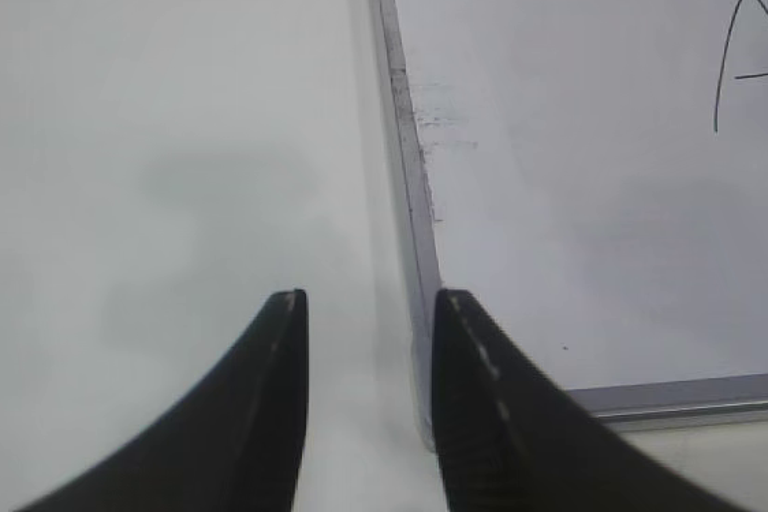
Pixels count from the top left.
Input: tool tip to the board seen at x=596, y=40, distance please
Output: 14.9 inches.
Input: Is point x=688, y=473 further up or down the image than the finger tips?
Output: Down.
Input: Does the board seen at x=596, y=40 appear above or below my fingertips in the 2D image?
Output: Above.
